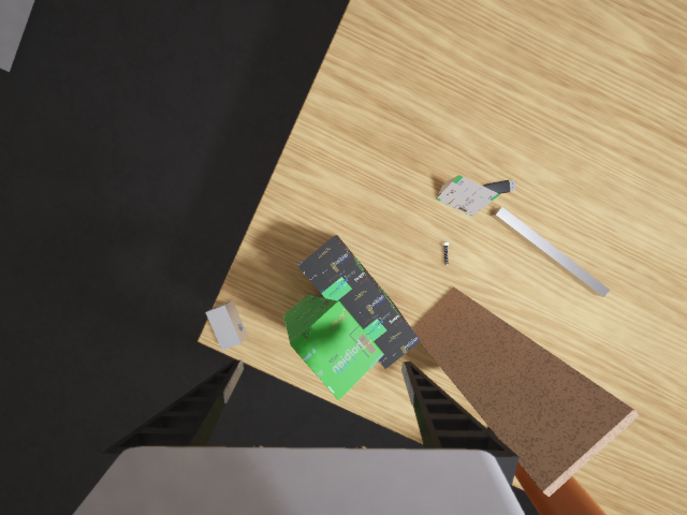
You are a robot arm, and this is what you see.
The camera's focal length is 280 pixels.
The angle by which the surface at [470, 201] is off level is 63°.
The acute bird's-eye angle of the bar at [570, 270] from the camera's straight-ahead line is 56°.
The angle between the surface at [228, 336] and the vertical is 90°.
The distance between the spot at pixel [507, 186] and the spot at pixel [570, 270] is 6.1 in.
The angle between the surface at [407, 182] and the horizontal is 0°.
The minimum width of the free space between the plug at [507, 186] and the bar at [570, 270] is 0.7 in.
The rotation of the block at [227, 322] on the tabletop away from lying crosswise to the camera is 69°.
